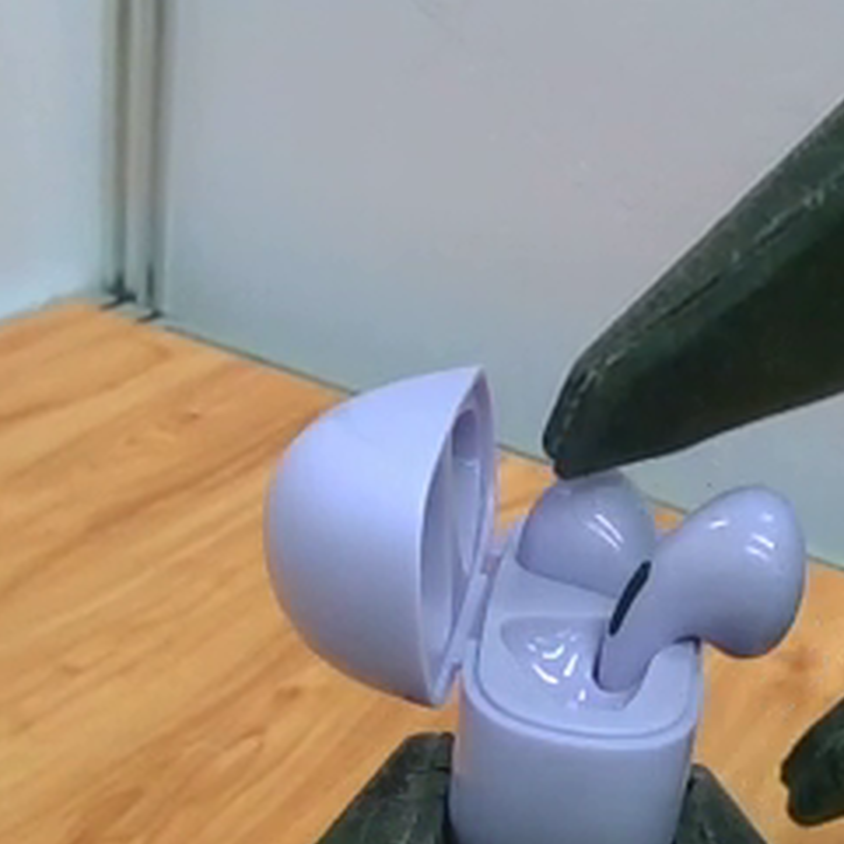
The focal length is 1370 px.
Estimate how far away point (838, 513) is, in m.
0.80
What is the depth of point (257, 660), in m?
0.55
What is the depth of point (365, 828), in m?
0.12
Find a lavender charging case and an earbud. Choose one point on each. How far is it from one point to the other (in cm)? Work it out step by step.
Lavender charging case: pixel (397, 583), depth ≈ 10.6 cm
Earbud: pixel (726, 579), depth ≈ 11.7 cm
Difference in the image plane ≈ 2.7 cm
Depth difference = 11.7 - 10.6 = 1.1 cm
Total distance = √(difference in the image plane² + depth difference²) = √(2.7² + 1.1²) = 2.9 cm
